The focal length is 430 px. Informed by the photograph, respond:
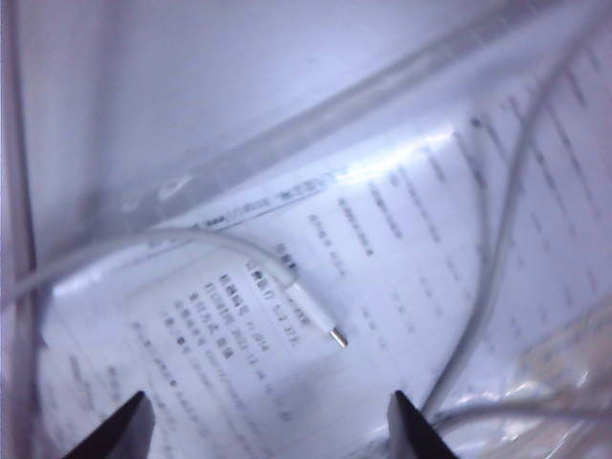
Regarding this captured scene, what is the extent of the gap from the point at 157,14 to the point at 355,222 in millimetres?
85

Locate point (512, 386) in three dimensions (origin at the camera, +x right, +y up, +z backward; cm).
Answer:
(7.1, -5.6, -15.6)

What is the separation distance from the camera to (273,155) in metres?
0.136

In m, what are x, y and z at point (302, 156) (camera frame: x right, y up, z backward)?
(-0.003, 0.022, -0.136)

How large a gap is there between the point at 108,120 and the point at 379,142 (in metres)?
0.083

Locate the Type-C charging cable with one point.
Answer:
[311,305]

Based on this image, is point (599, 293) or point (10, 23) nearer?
point (10, 23)

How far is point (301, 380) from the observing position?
0.143m

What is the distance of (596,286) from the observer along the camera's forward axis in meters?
0.154

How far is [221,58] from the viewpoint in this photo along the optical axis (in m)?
0.131

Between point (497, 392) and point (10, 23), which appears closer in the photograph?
point (10, 23)

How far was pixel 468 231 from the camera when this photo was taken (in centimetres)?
14.4

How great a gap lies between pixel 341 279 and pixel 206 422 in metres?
0.064

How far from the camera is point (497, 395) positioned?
15.5 cm

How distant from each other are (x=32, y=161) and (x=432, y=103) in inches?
4.86

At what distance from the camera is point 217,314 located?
0.138 m

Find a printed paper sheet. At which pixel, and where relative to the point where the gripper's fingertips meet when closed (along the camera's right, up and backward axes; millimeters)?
(401, 287), offset (38, 18, -47)

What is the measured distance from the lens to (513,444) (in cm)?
16.0
